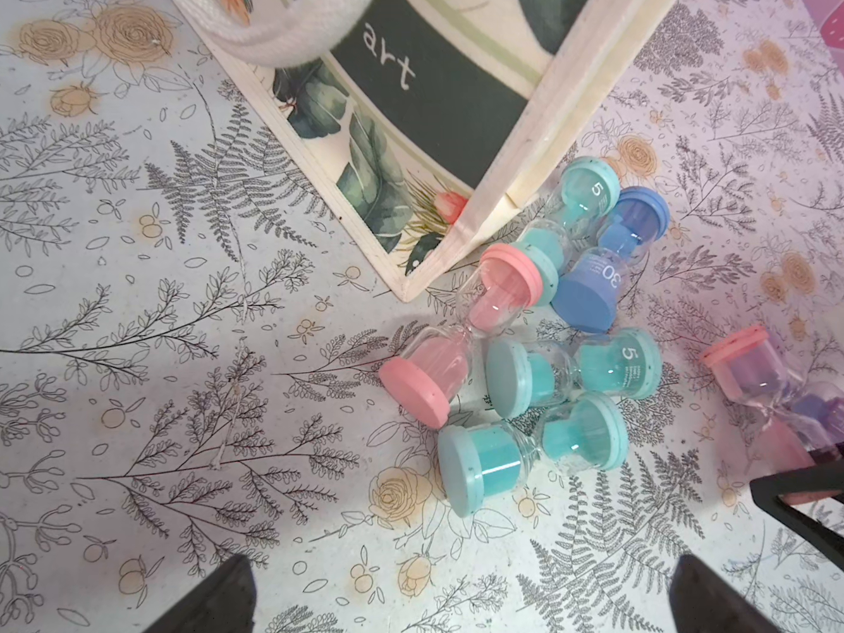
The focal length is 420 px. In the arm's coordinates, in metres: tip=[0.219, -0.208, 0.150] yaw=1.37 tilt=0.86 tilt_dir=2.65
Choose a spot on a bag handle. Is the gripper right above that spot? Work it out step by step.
Bag handle: at (313, 28)
Going straight down, the gripper lands at: (383, 526)
Gap right in the image: about -0.048 m
Gap up in the image: about 0.134 m
Image right, in the arm's axes = (cos(yaw), sin(yaw)) = (cos(1.37), sin(1.37)) = (0.199, 0.980)
Image up, in the arm's axes = (-sin(yaw), cos(yaw)) = (-0.980, 0.199)
Move = gap right * image right + gap up * image up = -0.048 * (0.199, 0.980) + 0.134 * (-0.980, 0.199) = (-0.141, -0.020) m
New position = tip + move = (0.219, -0.208) + (-0.141, -0.020) = (0.078, -0.228) m
Length of the move = sqrt((-0.141)^2 + (-0.020)^2) = 0.142 m
Lined up (within 0.02 m)? 0.142 >= 0.02, so no
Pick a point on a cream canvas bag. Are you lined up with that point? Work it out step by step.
Cream canvas bag: at (467, 68)
Going straight down, the gripper lands at: (383, 526)
Gap right in the image: about 0.002 m
Gap up in the image: about 0.149 m
Image right, in the arm's axes = (cos(yaw), sin(yaw)) = (cos(1.37), sin(1.37)) = (0.199, 0.980)
Image up, in the arm's axes = (-sin(yaw), cos(yaw)) = (-0.980, 0.199)
Move = gap right * image right + gap up * image up = 0.002 * (0.199, 0.980) + 0.149 * (-0.980, 0.199) = (-0.146, 0.032) m
New position = tip + move = (0.219, -0.208) + (-0.146, 0.032) = (0.073, -0.176) m
Length of the move = sqrt((-0.146)^2 + 0.032^2) = 0.149 m
Lined up (within 0.02 m)? 0.149 >= 0.02, so no
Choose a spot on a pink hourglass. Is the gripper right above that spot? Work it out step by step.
Pink hourglass: at (743, 369)
Going straight down, the gripper lands at: (383, 526)
Gap right in the image: about 0.236 m
Gap up in the image: about 0.089 m
Image right, in the arm's axes = (cos(yaw), sin(yaw)) = (cos(1.37), sin(1.37)) = (0.199, 0.980)
Image up, in the arm's axes = (-sin(yaw), cos(yaw)) = (-0.980, 0.199)
Move = gap right * image right + gap up * image up = 0.236 * (0.199, 0.980) + 0.089 * (-0.980, 0.199) = (-0.040, 0.249) m
New position = tip + move = (0.219, -0.208) + (-0.040, 0.249) = (0.179, 0.041) m
Length of the move = sqrt((-0.040)^2 + 0.249^2) = 0.252 m
Lined up (within 0.02 m)? 0.252 >= 0.02, so no
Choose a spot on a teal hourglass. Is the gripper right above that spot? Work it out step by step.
Teal hourglass: at (526, 451)
Going straight down, the gripper lands at: (383, 526)
Gap right in the image: about 0.068 m
Gap up in the image: about 0.034 m
Image right, in the arm's axes = (cos(yaw), sin(yaw)) = (cos(1.37), sin(1.37)) = (0.199, 0.980)
Image up, in the arm's axes = (-sin(yaw), cos(yaw)) = (-0.980, 0.199)
Move = gap right * image right + gap up * image up = 0.068 * (0.199, 0.980) + 0.034 * (-0.980, 0.199) = (-0.020, 0.073) m
New position = tip + move = (0.219, -0.208) + (-0.020, 0.073) = (0.199, -0.135) m
Length of the move = sqrt((-0.020)^2 + 0.073^2) = 0.076 m
Lined up (within 0.02 m)? 0.076 >= 0.02, so no
